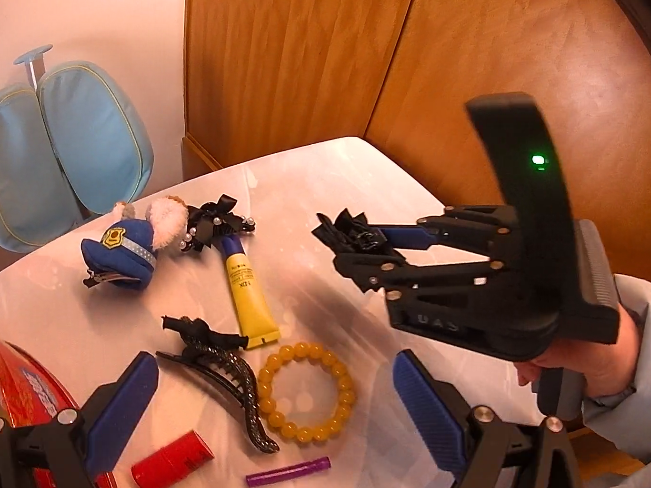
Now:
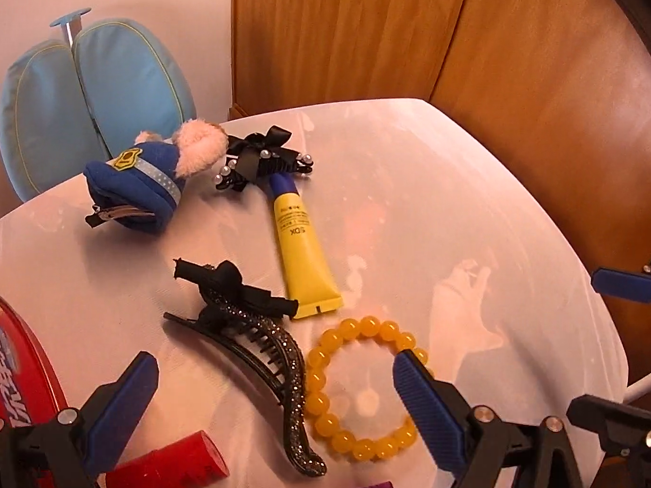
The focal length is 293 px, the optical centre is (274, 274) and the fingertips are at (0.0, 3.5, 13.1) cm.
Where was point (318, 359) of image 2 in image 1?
[265, 375]
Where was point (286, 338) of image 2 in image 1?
[241, 363]
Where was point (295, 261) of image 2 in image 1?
[245, 307]
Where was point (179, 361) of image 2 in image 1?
[170, 384]
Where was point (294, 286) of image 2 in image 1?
[245, 325]
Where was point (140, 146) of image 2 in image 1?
[122, 225]
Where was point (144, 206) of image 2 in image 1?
[132, 275]
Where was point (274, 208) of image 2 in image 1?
[226, 265]
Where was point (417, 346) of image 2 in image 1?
[339, 361]
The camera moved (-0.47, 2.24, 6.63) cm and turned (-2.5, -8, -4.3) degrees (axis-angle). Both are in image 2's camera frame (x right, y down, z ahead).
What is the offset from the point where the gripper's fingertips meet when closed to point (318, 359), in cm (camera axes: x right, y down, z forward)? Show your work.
In image 1: (265, 375)
Lens distortion: too large to triangulate
Depth by eye: about 14.0 cm
Right of the camera: about 2.2 cm
Down from the camera: about 4.2 cm
From the fingertips = (right, down, depth) - fingertips = (2.2, 4.2, 14.0) - (0.0, 3.5, 13.1) = (2.2, 0.7, 0.9) cm
Between the fingers? maybe
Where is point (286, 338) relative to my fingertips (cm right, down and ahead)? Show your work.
In image 1: (241, 363)
Lens distortion: too large to triangulate
Depth by eye: about 13.2 cm
Right of the camera = (x - centre x) * depth / focal length = (286 - 274) * 13.2 / 293 = 0.5 cm
Down from the camera = (y - centre y) * depth / focal length = (338 - 274) * 13.2 / 293 = 2.9 cm
From the fingertips = (right, down, depth) - fingertips = (0.5, 2.9, 13.2) - (0.0, 3.5, 13.1) = (0.5, -0.6, 0.1) cm
Between the fingers? yes
